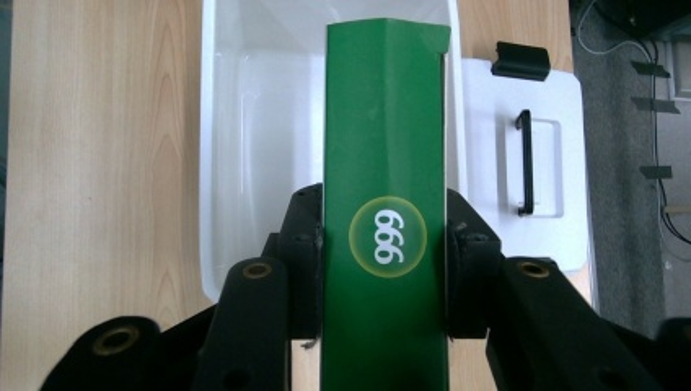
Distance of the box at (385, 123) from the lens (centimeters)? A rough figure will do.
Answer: Close to 8cm.
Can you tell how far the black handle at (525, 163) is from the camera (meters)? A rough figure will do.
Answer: Maybe 0.34m.
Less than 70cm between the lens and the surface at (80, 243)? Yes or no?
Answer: yes
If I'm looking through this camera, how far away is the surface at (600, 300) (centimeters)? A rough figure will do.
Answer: It's 116cm away.
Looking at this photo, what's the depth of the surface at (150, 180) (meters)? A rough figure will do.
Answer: Approximately 0.32m.
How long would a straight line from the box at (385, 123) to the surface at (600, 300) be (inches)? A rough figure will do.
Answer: Estimated: 55in.
